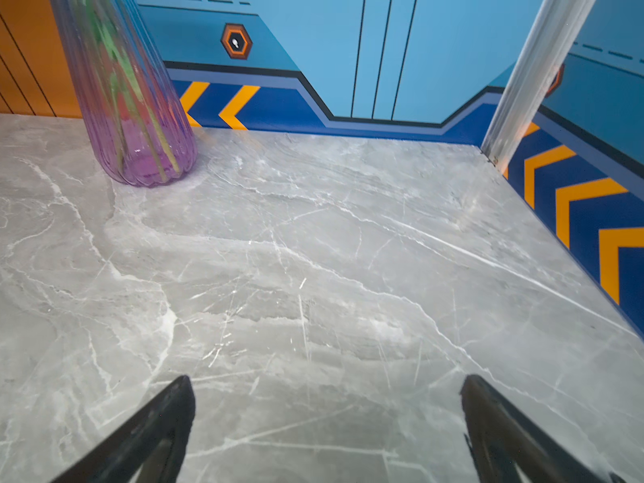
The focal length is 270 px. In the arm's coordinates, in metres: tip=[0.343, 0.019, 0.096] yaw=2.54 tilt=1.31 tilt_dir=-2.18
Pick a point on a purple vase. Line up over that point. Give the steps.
Purple vase: at (141, 136)
Going straight down, the gripper lands at: (314, 454)
Error right in the image: about -0.195 m
Error up in the image: about 0.247 m
Image right, in the arm's axes = (cos(yaw), sin(yaw)) = (cos(2.54), sin(2.54)) = (-0.824, 0.566)
Image up, in the arm's axes = (-sin(yaw), cos(yaw)) = (-0.566, -0.824)
Move = error right * image right + error up * image up = -0.195 * (-0.824, 0.566) + 0.247 * (-0.566, -0.824) = (0.021, -0.314) m
New position = tip + move = (0.343, 0.019) + (0.021, -0.314) = (0.364, -0.295) m
Length of the move = sqrt(0.021^2 + (-0.314)^2) = 0.315 m
Lined up before moving (within 0.02 m)? 0.315 >= 0.02, so no
